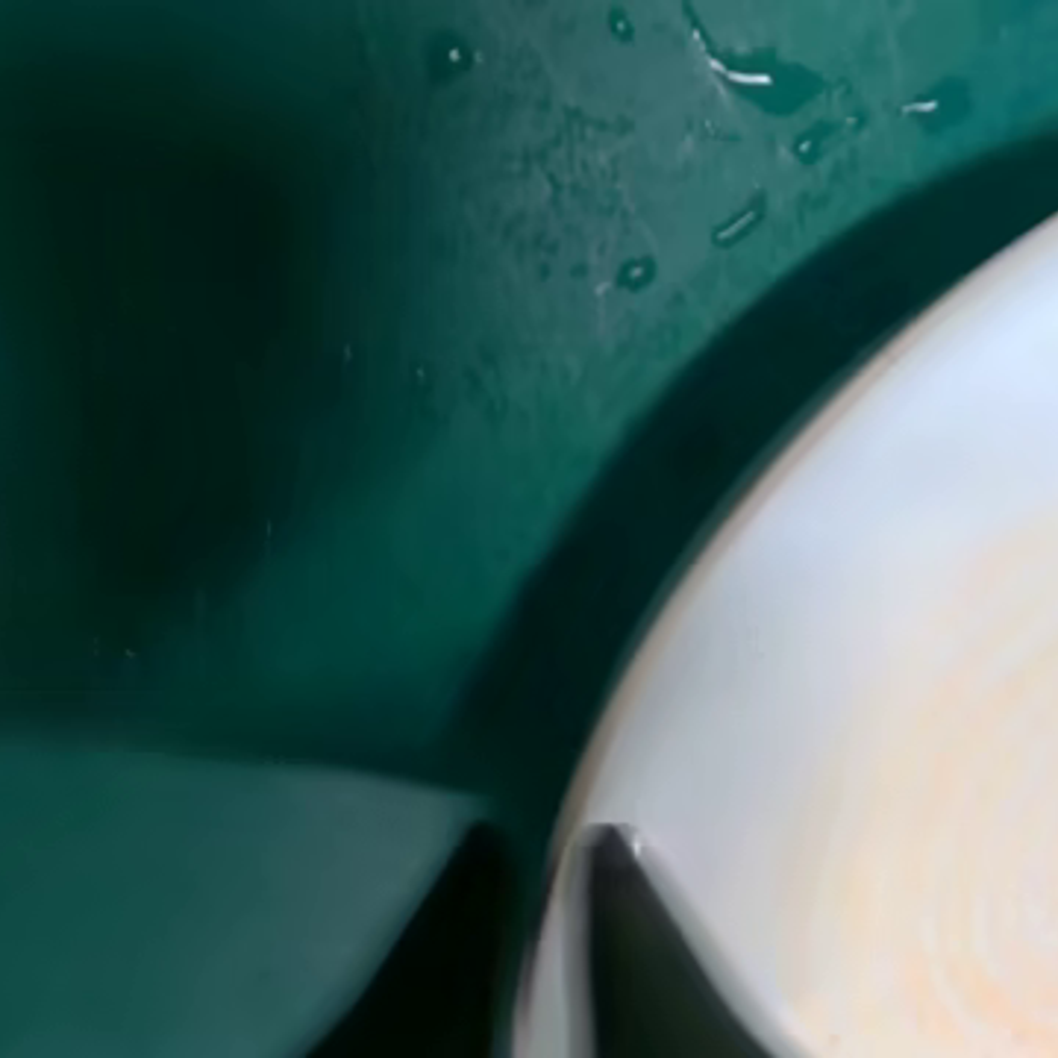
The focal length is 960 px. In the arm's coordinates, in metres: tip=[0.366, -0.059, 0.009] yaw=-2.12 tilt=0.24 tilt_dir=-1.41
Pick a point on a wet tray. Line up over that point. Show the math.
Wet tray: pixel (42, 442)
Spot straight below the gripper: (519, 803)
Error right in the image: about -0.044 m
Error up in the image: about 0.042 m
Image right, in the arm's axes = (cos(yaw), sin(yaw)) = (cos(-2.12), sin(-2.12)) = (-0.522, -0.853)
Image up, in the arm's axes = (-sin(yaw), cos(yaw)) = (0.853, -0.522)
Move = error right * image right + error up * image up = -0.044 * (-0.522, -0.853) + 0.042 * (0.853, -0.522) = (0.059, 0.016) m
Goal = tip + move = (0.366, -0.059) + (0.059, 0.016) = (0.425, -0.043) m
Length of the move = sqrt(0.059^2 + 0.016^2) = 0.061 m
Lined up already (within 0.02 m)? 0.061 >= 0.02, so no
